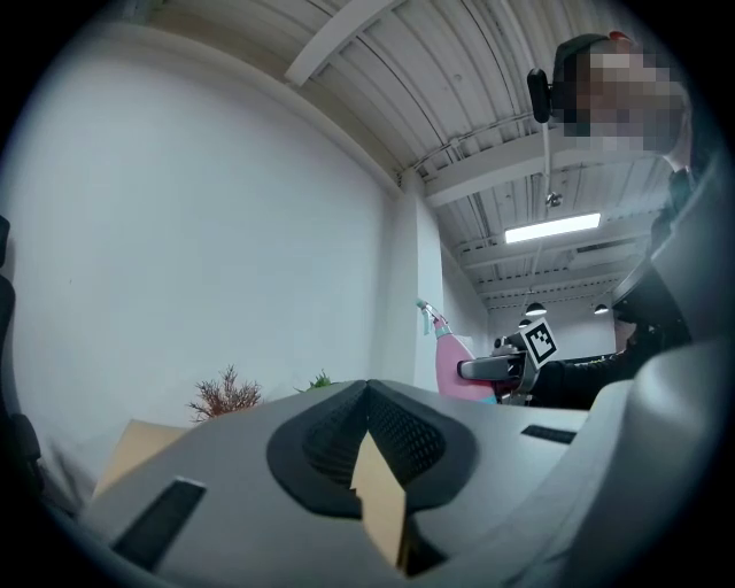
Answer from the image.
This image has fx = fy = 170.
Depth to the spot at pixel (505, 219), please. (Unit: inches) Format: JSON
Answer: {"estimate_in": 116.4}
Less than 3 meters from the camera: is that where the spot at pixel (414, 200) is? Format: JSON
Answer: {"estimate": true}
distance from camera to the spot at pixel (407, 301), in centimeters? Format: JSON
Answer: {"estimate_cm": 186.8}
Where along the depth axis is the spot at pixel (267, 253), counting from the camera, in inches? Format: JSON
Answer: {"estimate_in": 41.2}
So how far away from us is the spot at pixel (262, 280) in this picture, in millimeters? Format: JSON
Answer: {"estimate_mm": 1011}
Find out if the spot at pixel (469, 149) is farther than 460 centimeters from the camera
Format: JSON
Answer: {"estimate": false}
